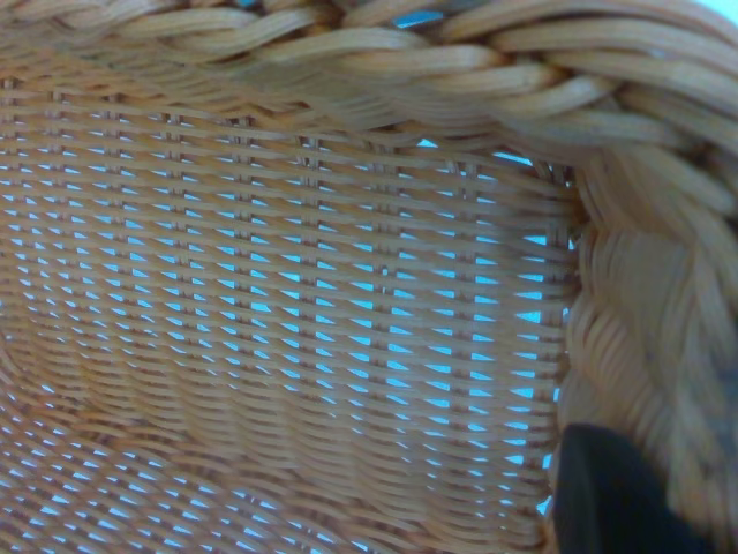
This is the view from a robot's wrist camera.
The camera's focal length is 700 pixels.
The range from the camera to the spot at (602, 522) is 92 mm.
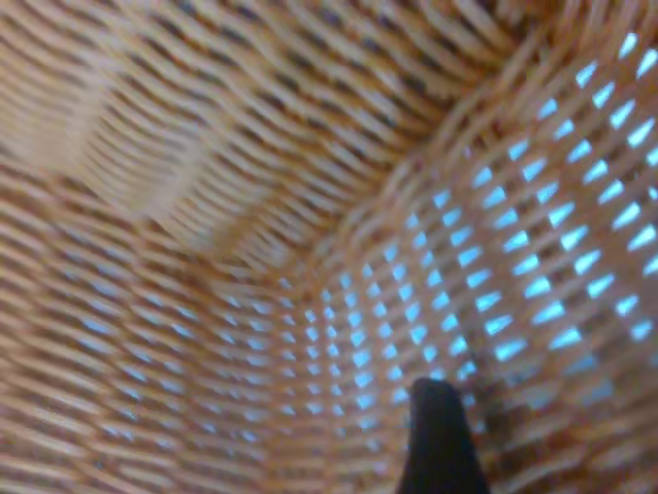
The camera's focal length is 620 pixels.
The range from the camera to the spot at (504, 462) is 109 mm.
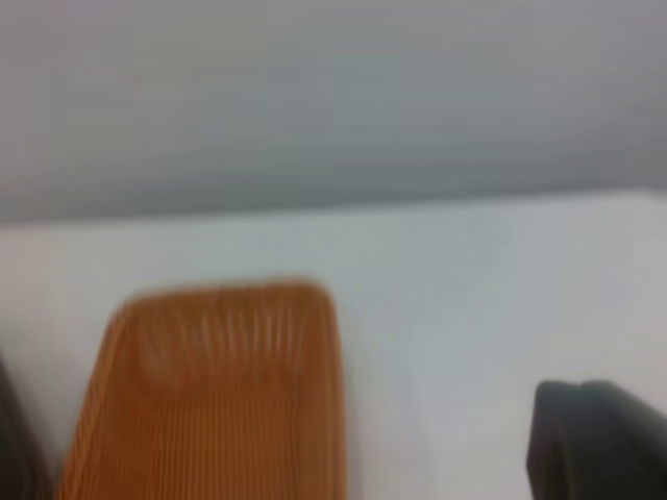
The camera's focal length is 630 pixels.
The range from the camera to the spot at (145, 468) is 517 mm.
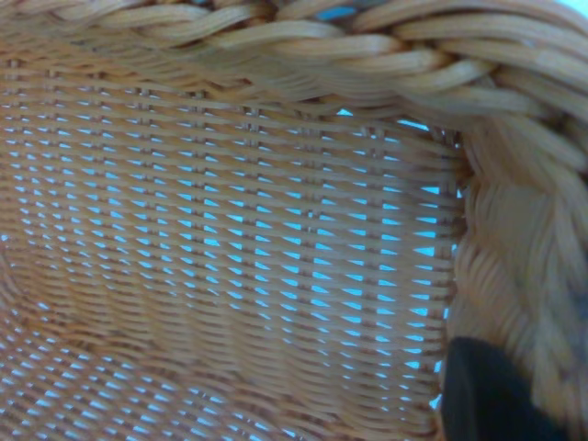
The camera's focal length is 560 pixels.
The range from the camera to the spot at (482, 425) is 89 mm.
